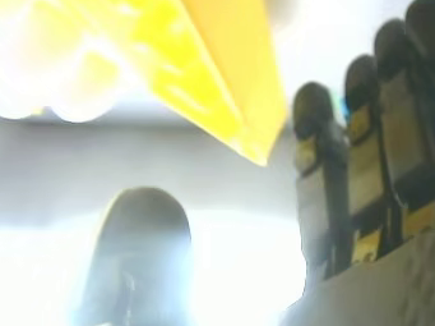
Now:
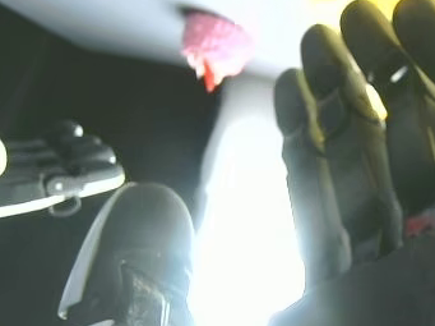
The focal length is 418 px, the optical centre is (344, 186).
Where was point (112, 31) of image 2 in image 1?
out of view
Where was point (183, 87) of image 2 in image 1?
out of view
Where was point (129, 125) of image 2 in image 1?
out of view
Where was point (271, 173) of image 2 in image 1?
out of view
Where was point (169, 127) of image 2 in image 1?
out of view
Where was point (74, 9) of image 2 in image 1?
out of view
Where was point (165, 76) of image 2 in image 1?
out of view
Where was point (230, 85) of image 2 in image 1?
out of view
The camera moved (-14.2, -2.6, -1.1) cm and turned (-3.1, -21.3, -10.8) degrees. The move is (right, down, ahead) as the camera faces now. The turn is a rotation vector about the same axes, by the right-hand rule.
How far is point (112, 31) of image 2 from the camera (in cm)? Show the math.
Same point in image 1: out of view, so can't triangulate
Depth ≈ 56.3 cm
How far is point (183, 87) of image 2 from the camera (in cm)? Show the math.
Same point in image 1: out of view, so can't triangulate
Depth ≈ 64.5 cm
